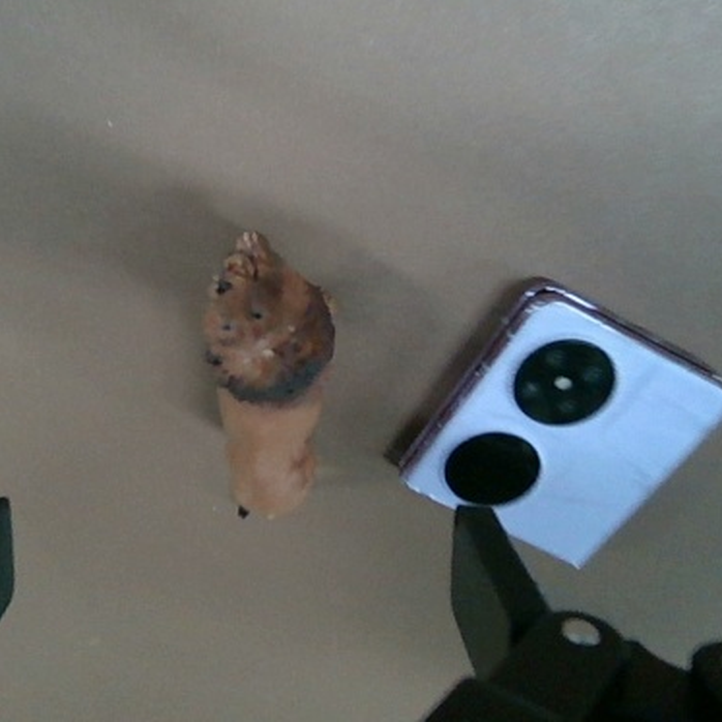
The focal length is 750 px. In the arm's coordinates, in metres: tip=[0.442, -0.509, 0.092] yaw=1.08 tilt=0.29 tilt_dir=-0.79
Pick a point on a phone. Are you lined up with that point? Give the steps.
Phone: at (577, 411)
Going straight down, the gripper lands at: (256, 437)
Offset right in the picture ~ 0.096 m
Offset up in the picture ~ -0.011 m (measured in the arm's xy plane; from this camera angle, the point appears above the landing spot)
Picture right, in the arm's axes = (cos(yaw), sin(yaw)) = (cos(1.08), sin(1.08)) = (0.471, 0.882)
Picture up, in the arm's axes = (-sin(yaw), cos(yaw)) = (-0.882, 0.471)
Move = offset right * picture right + offset up * picture up = 0.096 * (0.471, 0.882) + (-0.011) * (-0.882, 0.471) = (0.055, 0.079) m
Goal = tip + move = (0.442, -0.509) + (0.055, 0.079) = (0.497, -0.430) m
Distance to move = sqrt(0.055**2 + 0.079**2) = 0.096 m
Lined up (within 0.02 m)? 0.096 >= 0.02, so no
